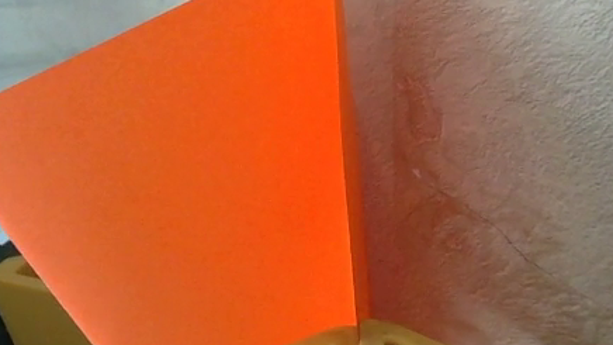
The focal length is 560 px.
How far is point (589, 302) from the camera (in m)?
0.088
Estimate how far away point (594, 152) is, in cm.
8.4
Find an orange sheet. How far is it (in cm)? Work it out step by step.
Position in the image: (162, 172)
Endpoints: (48, 284), (349, 94)
Apparent span = sqrt((349 - 48)^2 + (284 - 94)^2) = 356 px
Physical span: about 7.3 cm
Depth = focal length * physical span / apparent span = 560 * 7.3 / 356 = 11.5 cm
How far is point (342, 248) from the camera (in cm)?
10.6
